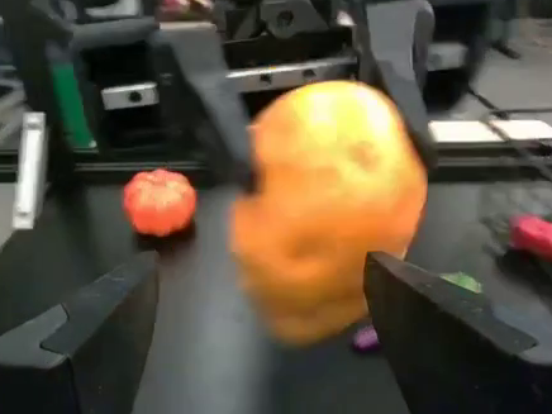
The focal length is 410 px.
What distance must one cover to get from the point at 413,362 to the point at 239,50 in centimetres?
14.8

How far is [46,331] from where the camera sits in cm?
6.2

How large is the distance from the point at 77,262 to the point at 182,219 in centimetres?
12.2

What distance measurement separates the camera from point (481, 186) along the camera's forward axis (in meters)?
0.565

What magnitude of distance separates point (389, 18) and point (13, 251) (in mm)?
453

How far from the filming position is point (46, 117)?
0.512 metres

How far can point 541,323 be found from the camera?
73 mm

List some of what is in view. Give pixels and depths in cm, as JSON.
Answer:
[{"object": "fruit", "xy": [331, 219], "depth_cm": 11.4}]

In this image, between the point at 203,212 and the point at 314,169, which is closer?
the point at 314,169

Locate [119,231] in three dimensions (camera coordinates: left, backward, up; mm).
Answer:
(185, -472, -28)

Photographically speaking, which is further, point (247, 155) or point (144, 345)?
point (247, 155)

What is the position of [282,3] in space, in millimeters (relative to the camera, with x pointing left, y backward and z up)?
(-3, -182, 90)

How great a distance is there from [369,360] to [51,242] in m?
0.360

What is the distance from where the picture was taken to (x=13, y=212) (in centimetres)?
50.1

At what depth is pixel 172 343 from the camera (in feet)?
1.132

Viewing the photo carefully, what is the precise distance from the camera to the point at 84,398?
0.061m

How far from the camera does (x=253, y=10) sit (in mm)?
185

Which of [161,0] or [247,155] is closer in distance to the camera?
[247,155]
